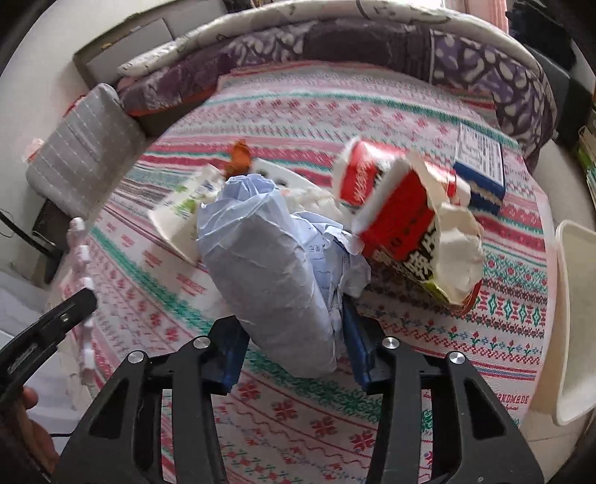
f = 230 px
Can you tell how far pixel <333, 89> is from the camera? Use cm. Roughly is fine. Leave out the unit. 28
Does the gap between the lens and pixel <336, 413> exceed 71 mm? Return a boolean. true
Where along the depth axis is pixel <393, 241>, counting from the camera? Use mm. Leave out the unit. 100
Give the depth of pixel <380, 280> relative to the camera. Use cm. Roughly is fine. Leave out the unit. 15
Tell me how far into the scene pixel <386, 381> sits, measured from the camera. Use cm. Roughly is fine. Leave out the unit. 6
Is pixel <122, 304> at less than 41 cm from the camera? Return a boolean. true
